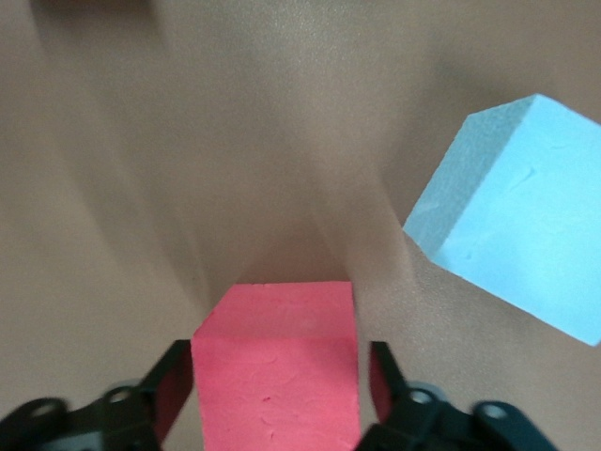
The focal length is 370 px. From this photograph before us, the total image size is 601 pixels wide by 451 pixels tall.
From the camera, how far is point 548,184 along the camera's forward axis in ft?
0.357

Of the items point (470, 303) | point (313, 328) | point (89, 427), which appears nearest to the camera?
point (89, 427)

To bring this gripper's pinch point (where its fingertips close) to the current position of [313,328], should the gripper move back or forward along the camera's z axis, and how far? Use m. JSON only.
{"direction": "back", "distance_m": 0.029}

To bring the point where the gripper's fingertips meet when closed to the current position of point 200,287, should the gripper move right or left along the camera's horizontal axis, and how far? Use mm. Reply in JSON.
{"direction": "left", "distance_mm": 45}

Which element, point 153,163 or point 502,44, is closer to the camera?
point 502,44

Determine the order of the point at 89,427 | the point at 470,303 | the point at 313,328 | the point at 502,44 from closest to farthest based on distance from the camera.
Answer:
the point at 89,427, the point at 313,328, the point at 502,44, the point at 470,303

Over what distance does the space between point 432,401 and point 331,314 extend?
5.1cm

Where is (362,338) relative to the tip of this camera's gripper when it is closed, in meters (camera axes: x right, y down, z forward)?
(0.041, -0.005, 0.025)

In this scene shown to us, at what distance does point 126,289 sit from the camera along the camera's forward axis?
199 millimetres

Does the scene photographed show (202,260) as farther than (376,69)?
Yes

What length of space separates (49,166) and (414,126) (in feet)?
0.613

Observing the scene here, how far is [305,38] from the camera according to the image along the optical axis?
0.539 ft

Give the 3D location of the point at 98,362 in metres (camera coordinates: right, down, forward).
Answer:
(-0.120, 0.077, 0.210)

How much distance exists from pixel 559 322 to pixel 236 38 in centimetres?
17.2

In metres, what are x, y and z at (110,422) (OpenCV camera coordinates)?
(-0.051, 0.050, 0.094)

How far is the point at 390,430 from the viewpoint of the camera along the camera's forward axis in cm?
8.8

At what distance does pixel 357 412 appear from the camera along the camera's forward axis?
0.132 meters

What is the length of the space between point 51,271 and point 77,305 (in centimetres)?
2.4

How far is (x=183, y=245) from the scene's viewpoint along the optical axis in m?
0.190

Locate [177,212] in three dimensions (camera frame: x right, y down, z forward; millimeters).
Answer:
(-65, -8, 187)

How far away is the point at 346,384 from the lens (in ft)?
0.425

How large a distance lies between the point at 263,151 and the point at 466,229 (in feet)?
0.332

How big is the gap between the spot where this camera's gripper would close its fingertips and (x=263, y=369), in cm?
3.5

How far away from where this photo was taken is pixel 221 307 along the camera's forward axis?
16.0 cm

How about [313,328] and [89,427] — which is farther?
[313,328]

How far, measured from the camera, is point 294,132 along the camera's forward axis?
6.81 inches

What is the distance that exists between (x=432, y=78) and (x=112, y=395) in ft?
0.568
